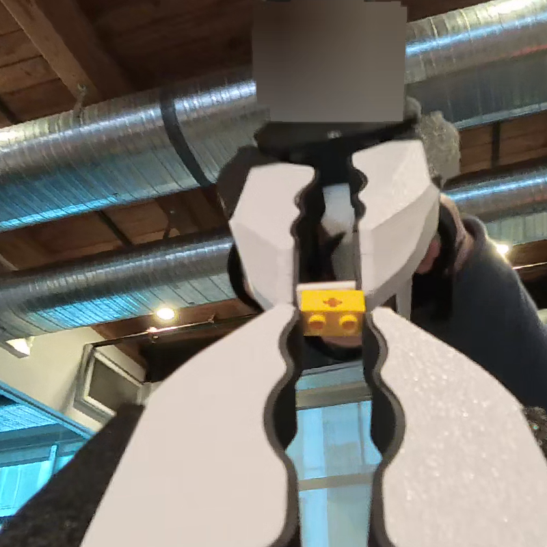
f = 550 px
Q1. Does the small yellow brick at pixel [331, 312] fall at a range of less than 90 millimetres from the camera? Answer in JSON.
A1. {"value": false}

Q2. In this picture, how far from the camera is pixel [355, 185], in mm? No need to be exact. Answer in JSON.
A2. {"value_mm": 204}

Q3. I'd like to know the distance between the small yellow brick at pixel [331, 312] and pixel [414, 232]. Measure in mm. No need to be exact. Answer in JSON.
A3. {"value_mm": 46}

